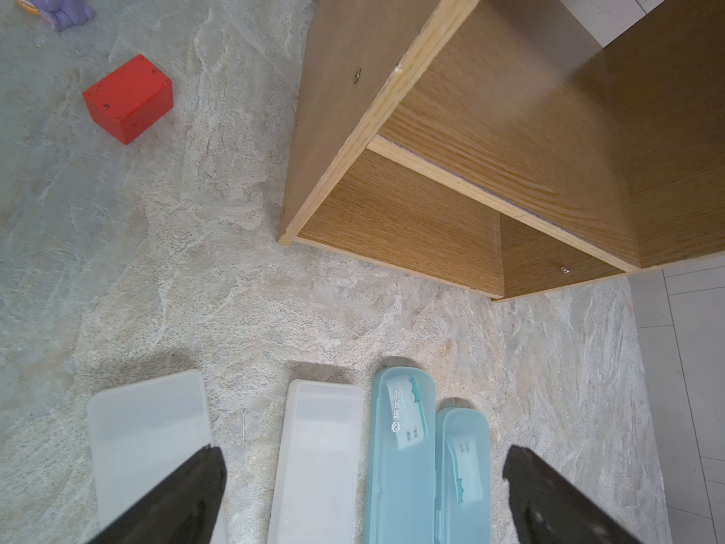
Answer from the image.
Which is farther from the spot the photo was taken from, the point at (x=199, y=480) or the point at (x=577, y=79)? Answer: point at (x=577, y=79)
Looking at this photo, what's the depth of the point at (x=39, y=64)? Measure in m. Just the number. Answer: 0.241
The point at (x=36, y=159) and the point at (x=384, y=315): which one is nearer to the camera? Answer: point at (x=36, y=159)
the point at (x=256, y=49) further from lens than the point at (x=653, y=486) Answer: No.
